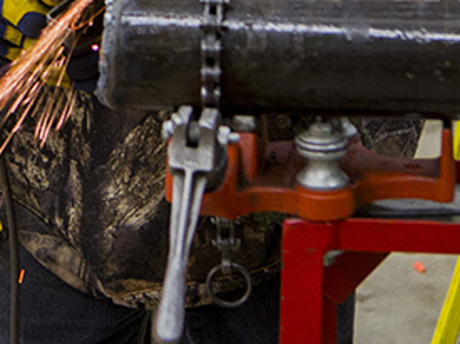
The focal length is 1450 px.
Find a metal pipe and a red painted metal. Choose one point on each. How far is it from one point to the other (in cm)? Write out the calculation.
Metal pipe: at (308, 44), depth ≈ 159.7 cm
Red painted metal: at (363, 169), depth ≈ 170.8 cm
Gap across the image ≈ 16.5 cm
Depth gap = 170.8 - 159.7 = 11.1 cm
Distance = √(gap across the image² + depth gap²) = √(16.5² + 11.1²) = 19.9 cm
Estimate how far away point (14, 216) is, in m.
2.157
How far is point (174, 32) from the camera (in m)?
1.618
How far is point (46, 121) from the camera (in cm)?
213.5
